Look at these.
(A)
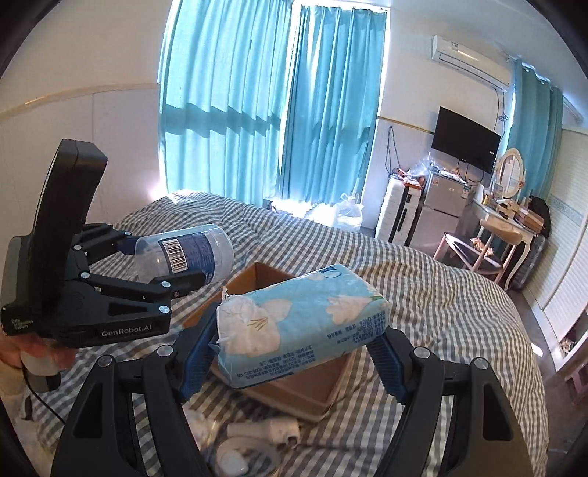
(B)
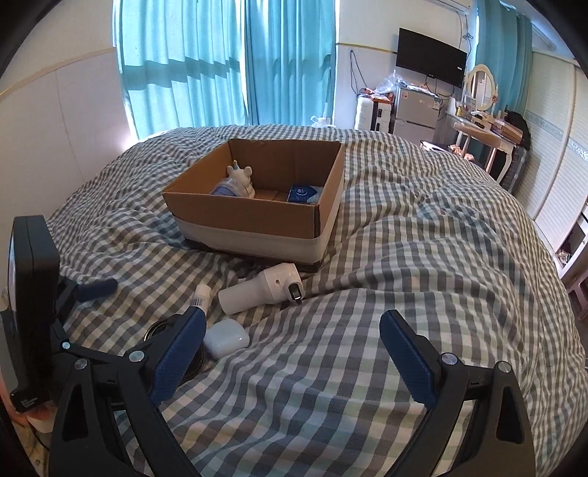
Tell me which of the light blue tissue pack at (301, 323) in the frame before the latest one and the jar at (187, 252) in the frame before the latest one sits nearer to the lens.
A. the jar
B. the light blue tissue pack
B. the light blue tissue pack
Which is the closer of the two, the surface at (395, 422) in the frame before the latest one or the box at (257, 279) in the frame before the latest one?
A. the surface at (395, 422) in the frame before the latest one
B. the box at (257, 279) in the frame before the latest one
A. the surface at (395, 422) in the frame before the latest one
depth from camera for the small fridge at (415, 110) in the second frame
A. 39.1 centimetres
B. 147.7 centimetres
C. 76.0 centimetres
B. 147.7 centimetres
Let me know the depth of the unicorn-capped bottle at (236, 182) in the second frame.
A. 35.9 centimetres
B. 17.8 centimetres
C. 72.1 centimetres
A. 35.9 centimetres
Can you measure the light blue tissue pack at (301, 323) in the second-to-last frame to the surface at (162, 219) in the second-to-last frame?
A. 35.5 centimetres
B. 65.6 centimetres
B. 65.6 centimetres
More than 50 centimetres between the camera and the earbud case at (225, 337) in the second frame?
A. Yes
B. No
B. No
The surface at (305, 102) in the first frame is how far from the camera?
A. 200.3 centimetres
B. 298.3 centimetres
A. 200.3 centimetres
